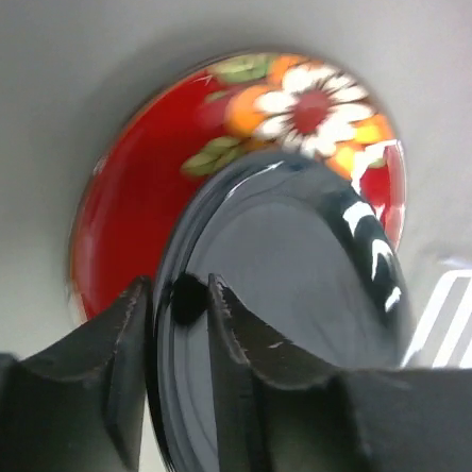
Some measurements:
Prompt: Along the gripper's pointing direction, would the red flowered plate at x=253, y=102 lie beyond a 100 mm advance?
Response: no

Prompt: How should I move, left or right, to get my gripper in line with the red flowered plate at x=253, y=102?
Response: right

